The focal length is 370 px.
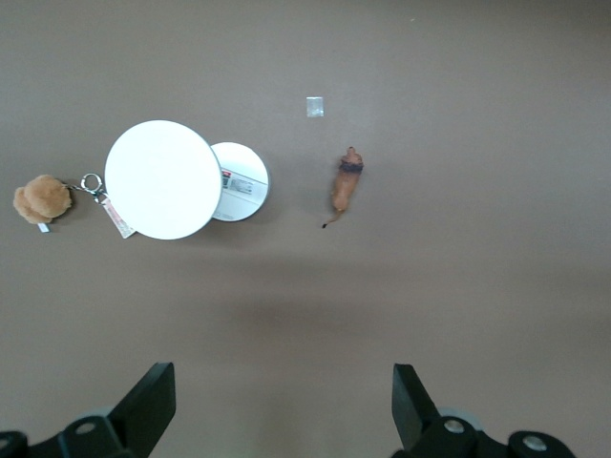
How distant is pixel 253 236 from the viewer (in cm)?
59.7

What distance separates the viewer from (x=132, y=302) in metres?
0.612

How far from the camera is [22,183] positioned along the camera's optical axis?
58.0cm

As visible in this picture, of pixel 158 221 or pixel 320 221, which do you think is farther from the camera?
pixel 320 221

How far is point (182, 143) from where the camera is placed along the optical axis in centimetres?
35.8

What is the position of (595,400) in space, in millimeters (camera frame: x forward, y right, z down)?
(644, 502, 293)

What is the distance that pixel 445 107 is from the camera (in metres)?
0.569

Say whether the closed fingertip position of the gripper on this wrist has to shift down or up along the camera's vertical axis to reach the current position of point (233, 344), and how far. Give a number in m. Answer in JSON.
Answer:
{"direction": "down", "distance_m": 0.127}

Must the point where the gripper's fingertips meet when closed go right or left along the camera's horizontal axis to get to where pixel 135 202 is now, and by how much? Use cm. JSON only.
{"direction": "left", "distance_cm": 16.3}

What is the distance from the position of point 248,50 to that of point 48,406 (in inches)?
27.08

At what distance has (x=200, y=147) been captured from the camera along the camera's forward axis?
14.13 inches

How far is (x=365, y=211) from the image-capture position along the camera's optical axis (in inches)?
23.33

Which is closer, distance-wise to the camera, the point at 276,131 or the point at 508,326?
the point at 276,131

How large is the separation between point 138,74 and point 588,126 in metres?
0.701

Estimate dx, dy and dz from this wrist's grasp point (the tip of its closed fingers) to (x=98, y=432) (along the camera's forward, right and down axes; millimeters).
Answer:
(-63, -48, -7)

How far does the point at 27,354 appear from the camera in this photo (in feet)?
2.044

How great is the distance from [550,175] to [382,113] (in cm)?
28.8

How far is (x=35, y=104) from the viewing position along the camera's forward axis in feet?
1.844

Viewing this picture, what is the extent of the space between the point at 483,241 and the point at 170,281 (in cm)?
51.6

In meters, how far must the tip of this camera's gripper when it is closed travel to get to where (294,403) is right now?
0.530

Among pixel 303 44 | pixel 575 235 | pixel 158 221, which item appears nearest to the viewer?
pixel 158 221

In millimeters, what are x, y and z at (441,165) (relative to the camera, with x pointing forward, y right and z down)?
(582, 210, -107)

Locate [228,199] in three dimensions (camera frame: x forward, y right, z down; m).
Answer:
(0.555, -0.120, -0.050)

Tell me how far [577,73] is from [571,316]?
391 mm

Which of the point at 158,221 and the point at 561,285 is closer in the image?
the point at 158,221

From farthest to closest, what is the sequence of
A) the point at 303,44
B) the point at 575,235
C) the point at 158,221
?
the point at 575,235, the point at 303,44, the point at 158,221

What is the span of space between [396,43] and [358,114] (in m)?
0.118
